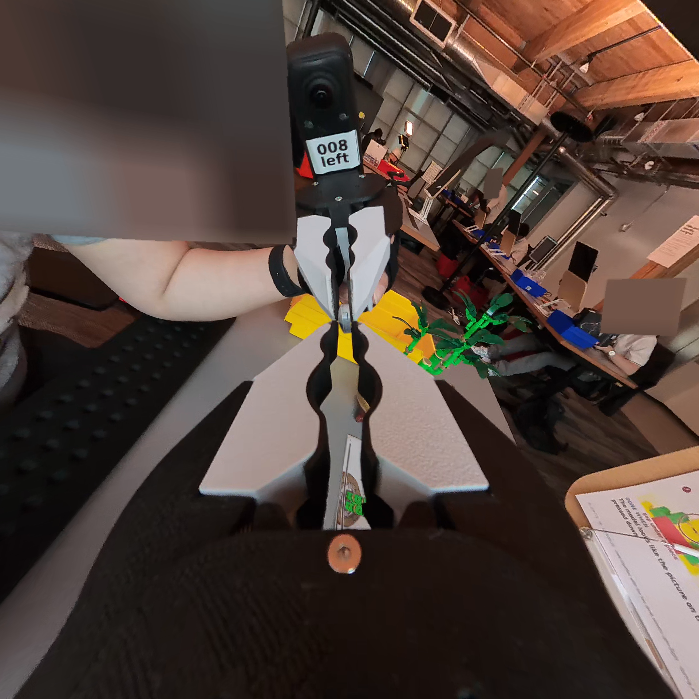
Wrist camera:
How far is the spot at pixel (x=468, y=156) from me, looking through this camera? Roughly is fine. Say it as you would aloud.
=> One hundred eighty-seven centimetres.
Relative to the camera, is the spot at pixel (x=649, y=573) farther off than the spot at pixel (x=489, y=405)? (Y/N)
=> N.
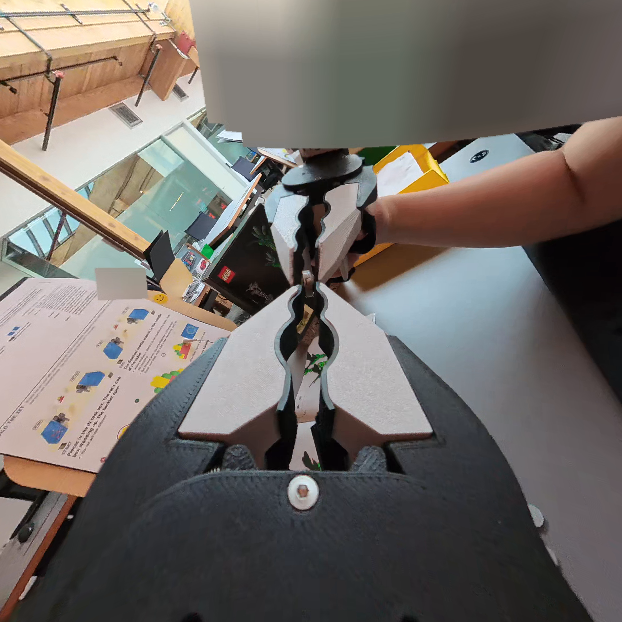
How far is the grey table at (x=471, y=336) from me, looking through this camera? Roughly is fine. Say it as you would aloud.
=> Thirty-five centimetres.
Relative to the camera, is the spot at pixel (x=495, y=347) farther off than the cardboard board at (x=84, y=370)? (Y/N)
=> N.
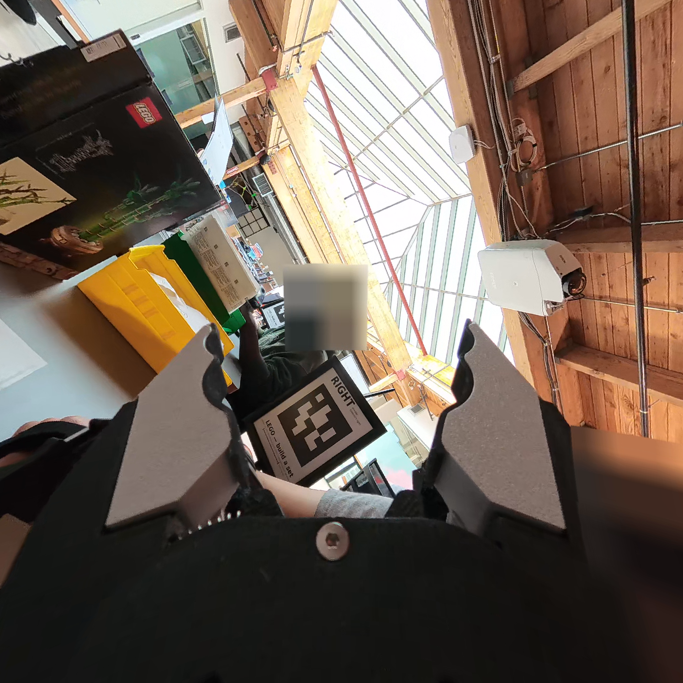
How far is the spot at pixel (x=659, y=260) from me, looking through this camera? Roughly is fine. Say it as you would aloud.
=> Two hundred six centimetres.
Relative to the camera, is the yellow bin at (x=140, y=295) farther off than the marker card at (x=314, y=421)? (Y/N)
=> N.
